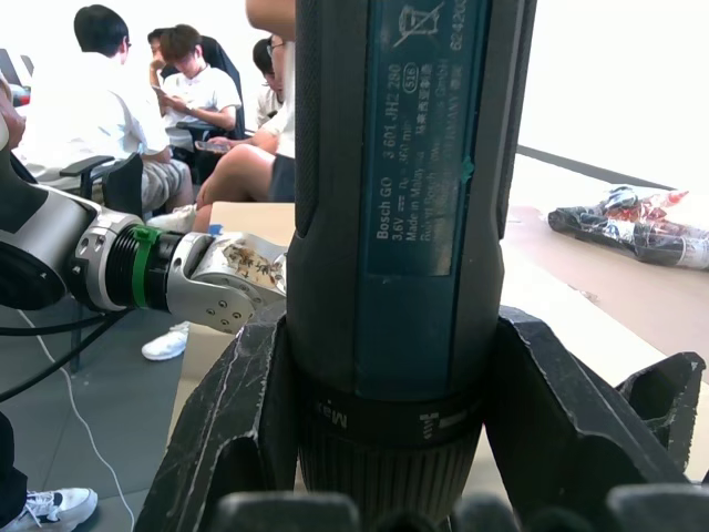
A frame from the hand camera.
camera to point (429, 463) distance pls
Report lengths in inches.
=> 3.0 inches
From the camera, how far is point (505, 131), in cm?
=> 6.2 centimetres
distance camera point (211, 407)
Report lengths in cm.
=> 6.1 centimetres
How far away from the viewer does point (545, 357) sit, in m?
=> 0.067 metres
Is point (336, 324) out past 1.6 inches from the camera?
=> Yes
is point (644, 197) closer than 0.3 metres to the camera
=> No
